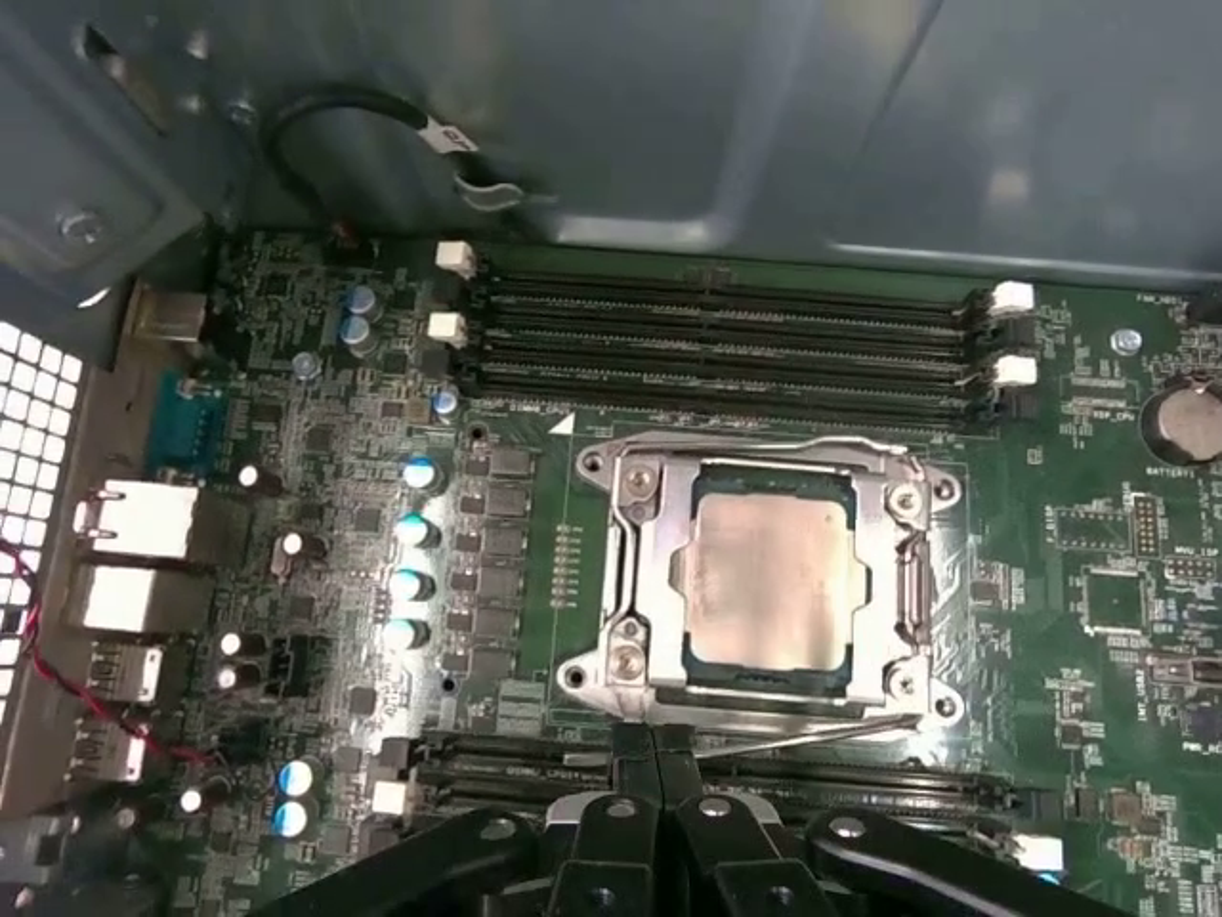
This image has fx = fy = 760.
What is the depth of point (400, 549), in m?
0.199
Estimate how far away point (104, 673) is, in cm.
17.8
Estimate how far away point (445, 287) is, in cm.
19.6
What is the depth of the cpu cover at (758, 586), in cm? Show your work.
Actual size ≈ 8.2 cm
Opposite edges: (606, 582), (929, 591)
Size in the image = √((929 - 606)² + (591 - 582)²) = 323 px
Depth = focal length × actual size / size in the image = 760 × 8.2 / 323 = 19.3 cm
